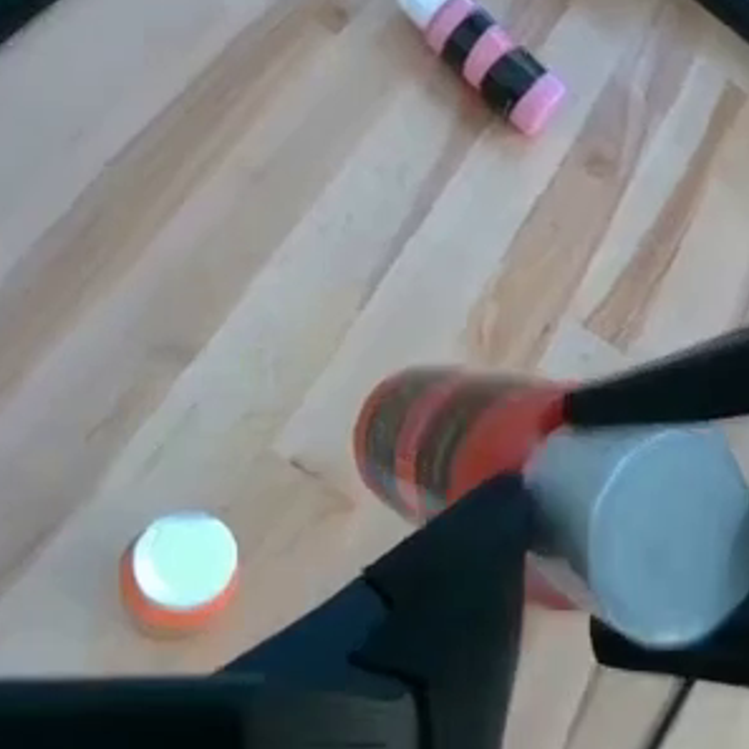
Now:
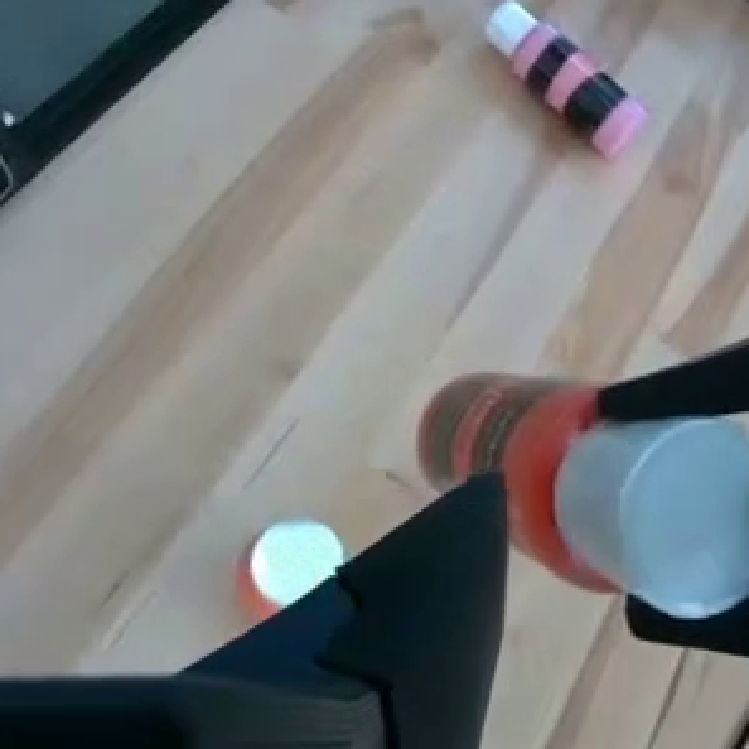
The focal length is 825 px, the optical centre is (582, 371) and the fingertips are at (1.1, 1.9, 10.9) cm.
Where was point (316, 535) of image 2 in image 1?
[207, 528]
